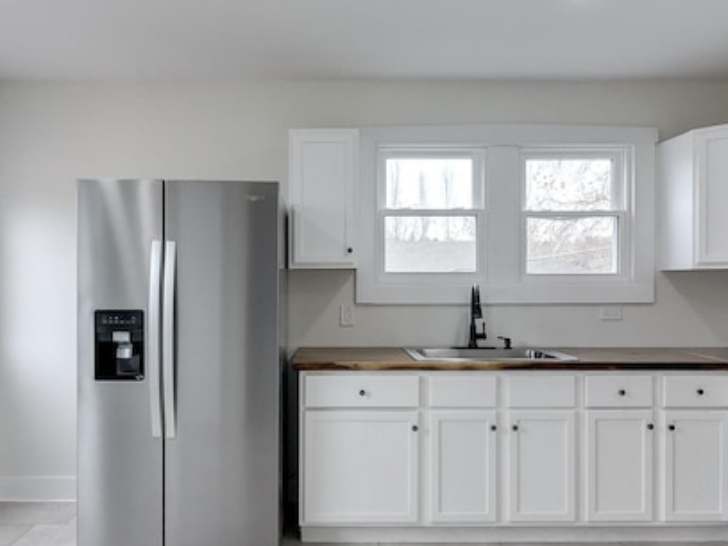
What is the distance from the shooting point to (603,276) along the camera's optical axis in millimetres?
3500

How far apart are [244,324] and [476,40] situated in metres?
1.77

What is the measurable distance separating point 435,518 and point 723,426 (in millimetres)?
1476

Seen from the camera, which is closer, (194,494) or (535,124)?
(194,494)

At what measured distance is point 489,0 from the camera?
2489mm

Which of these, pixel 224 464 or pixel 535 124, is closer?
pixel 224 464

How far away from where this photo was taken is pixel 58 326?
3334 mm

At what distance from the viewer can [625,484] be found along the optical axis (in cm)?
288

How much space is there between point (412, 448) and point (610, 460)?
980 millimetres

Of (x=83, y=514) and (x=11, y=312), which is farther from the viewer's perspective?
(x=11, y=312)

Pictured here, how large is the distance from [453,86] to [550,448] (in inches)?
81.6

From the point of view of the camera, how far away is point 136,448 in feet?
8.39

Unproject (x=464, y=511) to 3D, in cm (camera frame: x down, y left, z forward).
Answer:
(117, -49, 284)

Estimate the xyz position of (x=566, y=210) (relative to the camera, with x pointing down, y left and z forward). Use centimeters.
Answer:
(-37, -120, 351)

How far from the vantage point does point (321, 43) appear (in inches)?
113

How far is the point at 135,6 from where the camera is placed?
247 cm

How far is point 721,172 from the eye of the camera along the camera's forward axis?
3087 mm

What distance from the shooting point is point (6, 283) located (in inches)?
131

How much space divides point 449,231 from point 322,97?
1.09 m

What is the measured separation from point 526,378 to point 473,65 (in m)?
1.68

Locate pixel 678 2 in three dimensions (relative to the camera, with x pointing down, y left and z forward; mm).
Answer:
(-1144, -1331, 2546)
